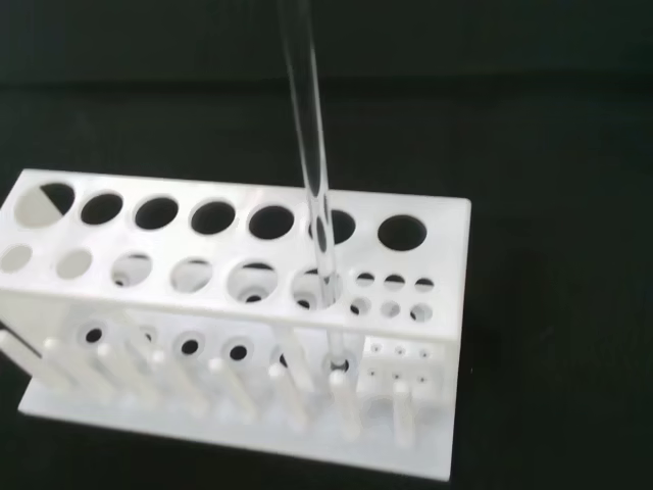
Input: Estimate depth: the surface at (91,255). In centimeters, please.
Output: 29 centimeters.
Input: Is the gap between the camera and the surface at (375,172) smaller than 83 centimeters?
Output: Yes.
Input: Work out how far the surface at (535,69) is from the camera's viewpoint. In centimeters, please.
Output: 44 centimeters.
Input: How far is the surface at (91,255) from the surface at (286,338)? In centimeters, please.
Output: 10 centimeters.
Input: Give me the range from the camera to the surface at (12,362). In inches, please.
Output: 14 inches.
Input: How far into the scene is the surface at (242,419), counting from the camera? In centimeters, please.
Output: 32 centimeters.
